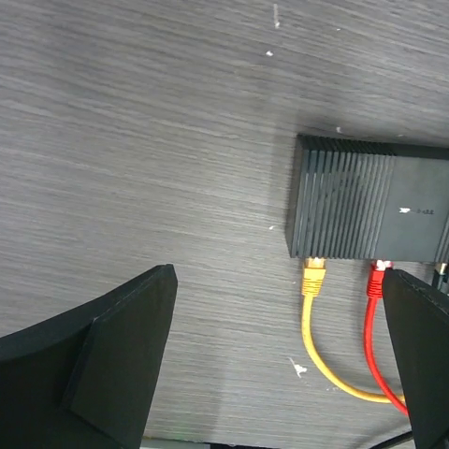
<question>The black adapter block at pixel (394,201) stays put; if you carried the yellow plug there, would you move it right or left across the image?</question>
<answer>Right</answer>
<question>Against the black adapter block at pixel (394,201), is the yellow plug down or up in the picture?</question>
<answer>Down</answer>
